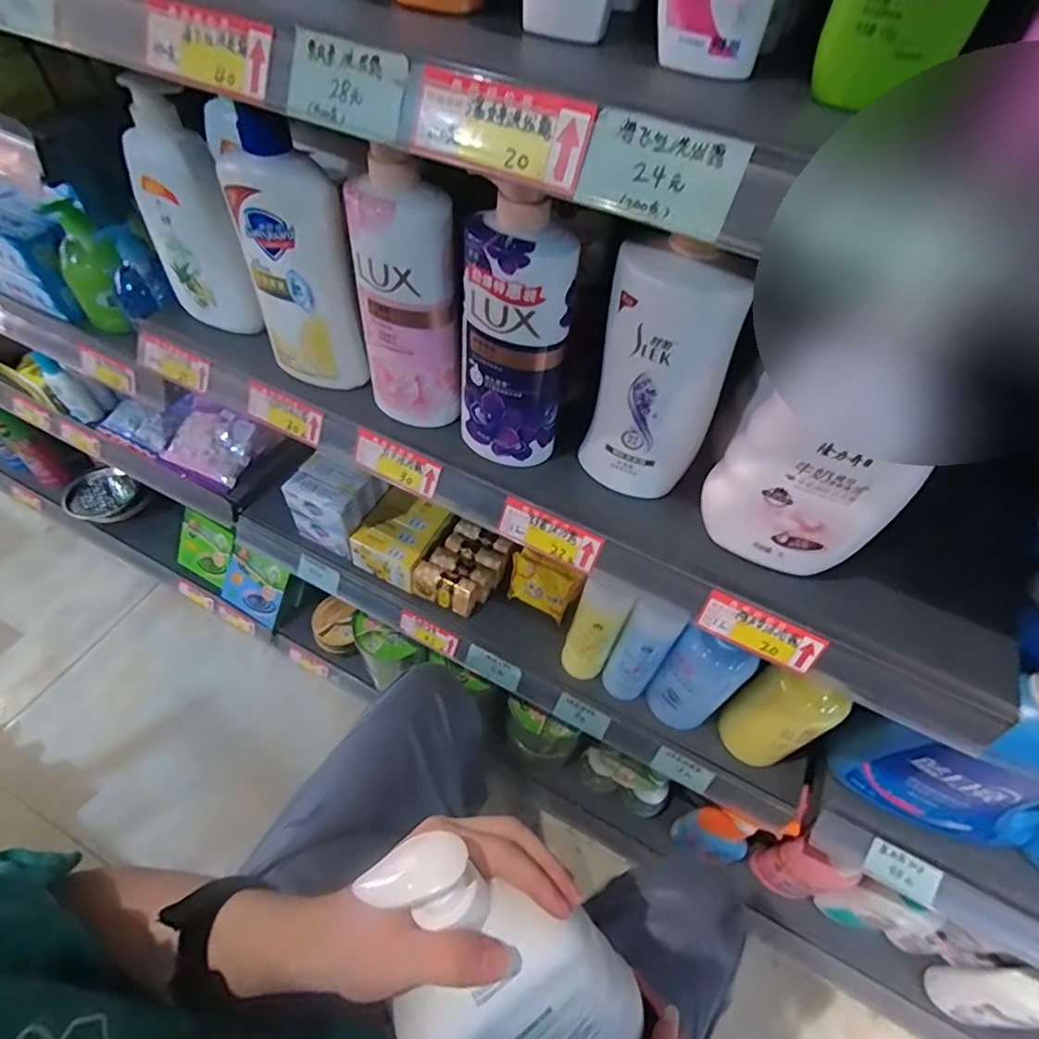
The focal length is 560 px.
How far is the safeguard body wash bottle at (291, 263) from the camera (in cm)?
48.1
